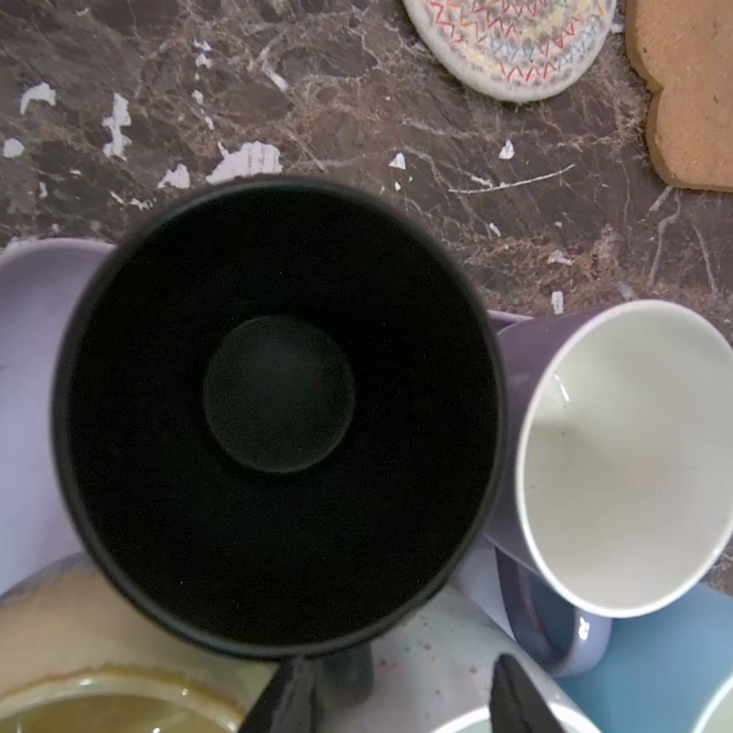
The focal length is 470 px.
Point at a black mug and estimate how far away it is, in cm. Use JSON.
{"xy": [282, 434], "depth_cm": 18.5}
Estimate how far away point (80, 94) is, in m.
0.162
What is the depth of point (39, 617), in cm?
10.9
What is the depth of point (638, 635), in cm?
15.6
